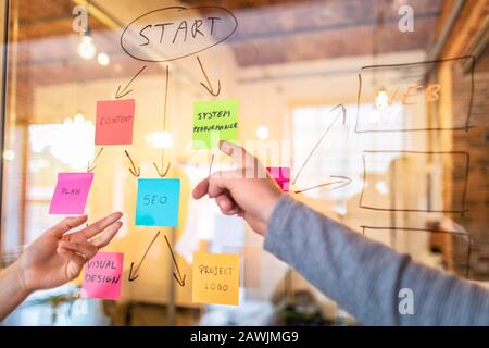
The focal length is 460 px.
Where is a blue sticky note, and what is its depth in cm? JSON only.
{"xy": [158, 202], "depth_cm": 73.3}
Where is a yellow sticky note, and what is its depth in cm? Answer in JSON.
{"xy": [215, 278], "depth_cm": 70.7}
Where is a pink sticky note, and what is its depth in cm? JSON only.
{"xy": [103, 275], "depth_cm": 75.1}
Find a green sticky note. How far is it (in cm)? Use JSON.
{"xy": [214, 123], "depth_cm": 71.6}
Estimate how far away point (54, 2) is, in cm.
94.3
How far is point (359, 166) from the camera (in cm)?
83.3
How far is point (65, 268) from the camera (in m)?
0.750
